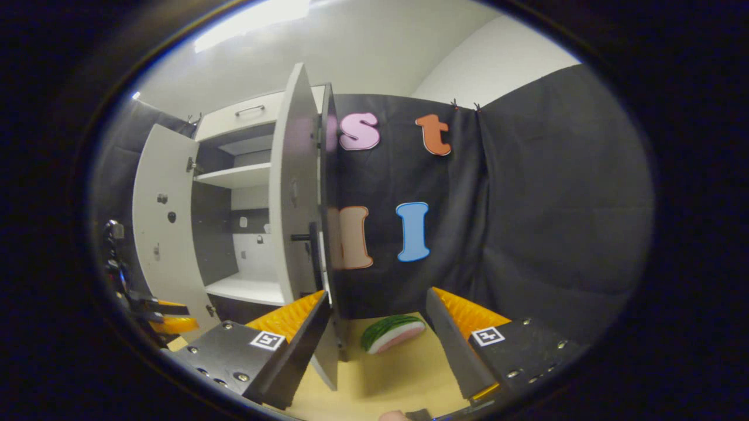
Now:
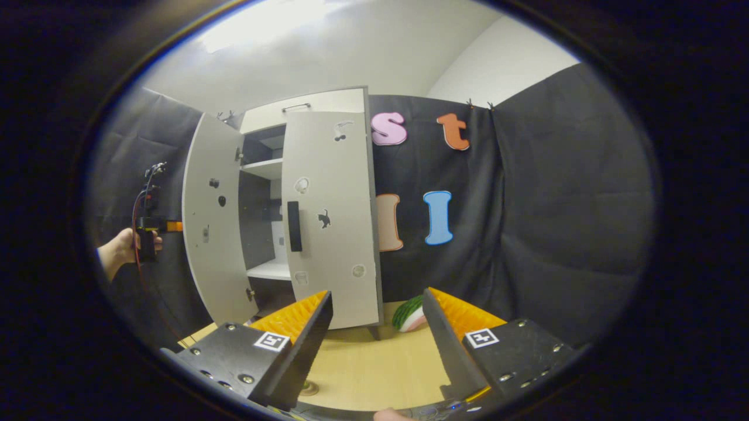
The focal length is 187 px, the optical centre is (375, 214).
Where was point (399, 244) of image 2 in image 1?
[368, 261]
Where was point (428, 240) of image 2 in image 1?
[401, 256]
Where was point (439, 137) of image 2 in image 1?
[417, 140]
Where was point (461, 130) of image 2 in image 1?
[442, 133]
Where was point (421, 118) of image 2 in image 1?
[398, 119]
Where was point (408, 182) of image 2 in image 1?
[379, 192]
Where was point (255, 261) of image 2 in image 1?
[214, 277]
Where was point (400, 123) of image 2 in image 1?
[373, 124]
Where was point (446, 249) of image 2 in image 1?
[422, 266]
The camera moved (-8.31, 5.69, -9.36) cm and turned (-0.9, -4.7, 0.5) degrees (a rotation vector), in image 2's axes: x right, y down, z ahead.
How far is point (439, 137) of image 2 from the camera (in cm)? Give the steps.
Match in image 1: (417, 140)
Lens distortion: too large to triangulate
Estimated depth ≈ 91.7 cm
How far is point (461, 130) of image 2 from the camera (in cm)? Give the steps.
Match in image 1: (442, 133)
Lens distortion: too large to triangulate
Estimated depth ≈ 92.9 cm
